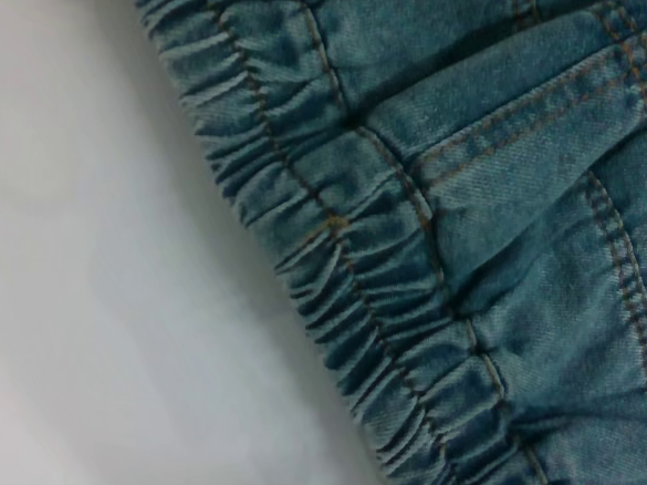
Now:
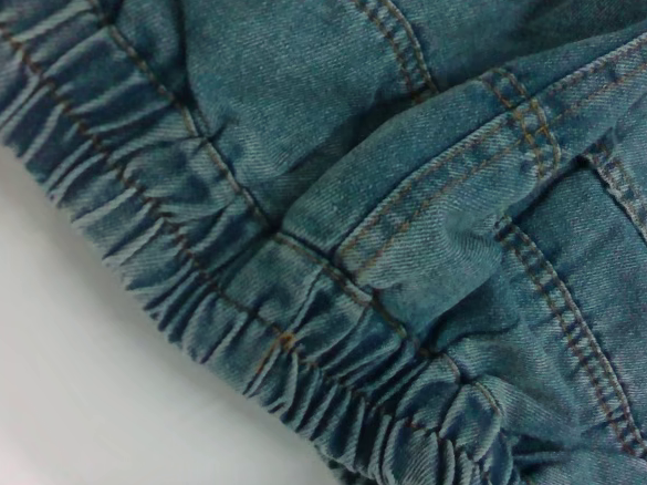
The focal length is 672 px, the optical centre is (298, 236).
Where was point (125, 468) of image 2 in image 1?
[171, 339]
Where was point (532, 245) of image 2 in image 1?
[603, 191]
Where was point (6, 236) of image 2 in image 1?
[85, 76]
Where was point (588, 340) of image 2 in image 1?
[642, 297]
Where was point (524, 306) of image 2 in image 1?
[589, 251]
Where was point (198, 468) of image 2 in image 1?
[243, 352]
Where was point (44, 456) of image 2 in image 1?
[92, 311]
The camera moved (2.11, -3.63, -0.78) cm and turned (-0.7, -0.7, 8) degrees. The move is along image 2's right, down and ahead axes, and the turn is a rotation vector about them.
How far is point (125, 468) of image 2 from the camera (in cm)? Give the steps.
In image 1: (171, 339)
Lens distortion: small
Without the rotation = (171, 339) rotated by (0.7, 0.7, -8) degrees = (195, 346)
Parallax in y = 346 - 468 = -122 px
Pixels from centre = 346 - 236 = 110 px
Depth = (focal length * move down - pixels from centre * move ahead) / parallax = (672 * (-3.63) - 110 * (-0.78)) / (-122) = (-2439.36 - (-85.8)) / (-122) = -2353.56 / (-122) = 19.3 cm
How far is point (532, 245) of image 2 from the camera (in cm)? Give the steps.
In image 1: (603, 191)
Lens distortion: small
Without the rotation = (603, 191) rotated by (0.7, 0.7, -8) degrees = (603, 140)
Parallax in y = 140 - 245 = -105 px
Pixels from centre = 140 - 236 = -96 px
Depth = (focal length * move down - pixels from centre * move ahead) / parallax = (672 * (-3.63) - (-96) * (-0.78)) / (-105) = (-2439.36 - 74.88) / (-105) = -2514.24 / (-105) = 23.9 cm
